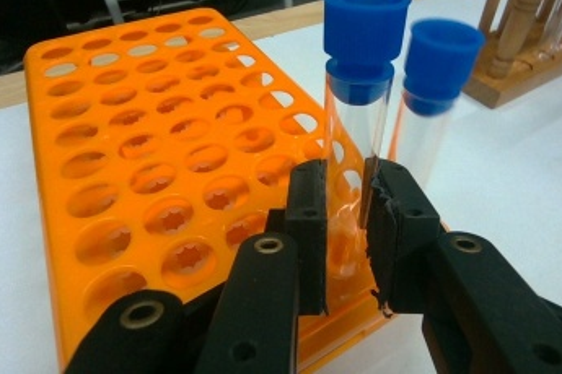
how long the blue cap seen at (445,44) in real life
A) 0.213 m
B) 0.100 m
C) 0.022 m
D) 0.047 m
C) 0.022 m

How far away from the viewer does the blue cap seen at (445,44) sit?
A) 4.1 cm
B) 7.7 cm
B) 7.7 cm

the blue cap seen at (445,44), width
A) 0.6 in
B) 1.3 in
A) 0.6 in

